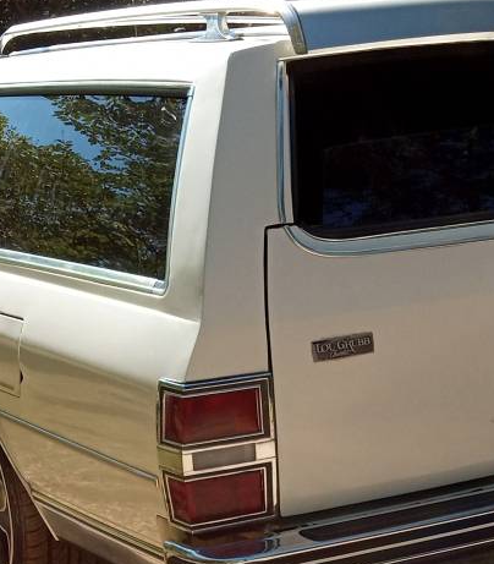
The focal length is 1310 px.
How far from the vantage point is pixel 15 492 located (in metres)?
4.10

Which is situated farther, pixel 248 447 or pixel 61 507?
pixel 61 507

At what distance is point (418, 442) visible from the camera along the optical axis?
3.25m

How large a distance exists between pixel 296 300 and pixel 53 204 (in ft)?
3.68

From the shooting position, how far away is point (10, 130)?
4.32 metres

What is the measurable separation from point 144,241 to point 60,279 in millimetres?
455

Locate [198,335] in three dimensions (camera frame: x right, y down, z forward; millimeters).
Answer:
(-112, 125, 3037)

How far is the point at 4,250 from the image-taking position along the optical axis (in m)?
4.14

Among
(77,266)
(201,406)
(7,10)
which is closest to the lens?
(201,406)

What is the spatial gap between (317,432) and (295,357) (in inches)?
7.5

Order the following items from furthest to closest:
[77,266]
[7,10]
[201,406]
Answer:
[7,10]
[77,266]
[201,406]

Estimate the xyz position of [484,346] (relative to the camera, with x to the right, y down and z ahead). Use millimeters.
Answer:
(600, 164, 3298)

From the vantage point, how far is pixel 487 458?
3.35 m

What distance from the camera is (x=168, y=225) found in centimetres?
328

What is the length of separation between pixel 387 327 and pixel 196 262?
0.49 metres

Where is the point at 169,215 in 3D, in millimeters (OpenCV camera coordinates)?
(-195, -166, 3287)

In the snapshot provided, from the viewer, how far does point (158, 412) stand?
3084 mm

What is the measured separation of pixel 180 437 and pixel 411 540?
619 millimetres

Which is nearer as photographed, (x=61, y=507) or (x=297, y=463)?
(x=297, y=463)

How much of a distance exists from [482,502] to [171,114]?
1269 millimetres

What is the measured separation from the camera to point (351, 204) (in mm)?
3276

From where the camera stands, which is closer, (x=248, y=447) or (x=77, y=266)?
(x=248, y=447)

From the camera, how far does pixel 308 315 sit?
310 centimetres
